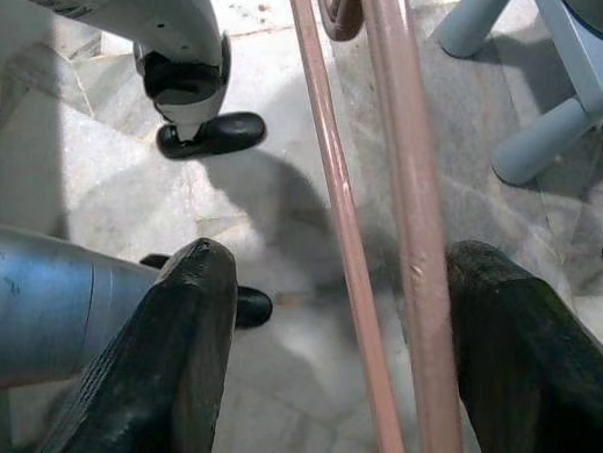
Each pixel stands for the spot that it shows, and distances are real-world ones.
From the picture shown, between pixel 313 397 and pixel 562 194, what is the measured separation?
1.866 ft

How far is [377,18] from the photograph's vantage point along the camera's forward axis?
6.4 centimetres

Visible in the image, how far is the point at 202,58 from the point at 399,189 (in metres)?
0.44

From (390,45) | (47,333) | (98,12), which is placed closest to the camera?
(390,45)

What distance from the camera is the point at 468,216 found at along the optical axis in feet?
2.70

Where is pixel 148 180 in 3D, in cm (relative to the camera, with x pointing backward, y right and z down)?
(-80.1, -26.2, -7.8)

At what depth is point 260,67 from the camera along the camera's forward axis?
0.84 metres

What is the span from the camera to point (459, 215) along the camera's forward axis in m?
0.82

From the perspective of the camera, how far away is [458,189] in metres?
0.83

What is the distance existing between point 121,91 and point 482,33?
639 millimetres

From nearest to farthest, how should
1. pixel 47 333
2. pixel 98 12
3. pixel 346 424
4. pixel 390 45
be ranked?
1. pixel 390 45
2. pixel 47 333
3. pixel 98 12
4. pixel 346 424

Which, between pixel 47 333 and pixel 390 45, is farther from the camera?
pixel 47 333

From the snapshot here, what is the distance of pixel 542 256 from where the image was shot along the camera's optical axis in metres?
0.82

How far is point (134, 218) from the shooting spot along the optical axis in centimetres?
79.1

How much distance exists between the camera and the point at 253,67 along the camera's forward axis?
0.84m

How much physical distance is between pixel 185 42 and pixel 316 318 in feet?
1.64

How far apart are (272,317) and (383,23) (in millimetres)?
743

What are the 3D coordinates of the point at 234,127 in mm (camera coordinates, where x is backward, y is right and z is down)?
(-788, -113, -166)

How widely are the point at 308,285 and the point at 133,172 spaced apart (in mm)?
356

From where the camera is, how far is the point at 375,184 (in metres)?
0.82

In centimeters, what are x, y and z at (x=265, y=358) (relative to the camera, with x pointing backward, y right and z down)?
(-77.7, -6.0, 21.9)

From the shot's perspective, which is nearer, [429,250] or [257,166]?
[429,250]

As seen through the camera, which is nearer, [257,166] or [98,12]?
[98,12]
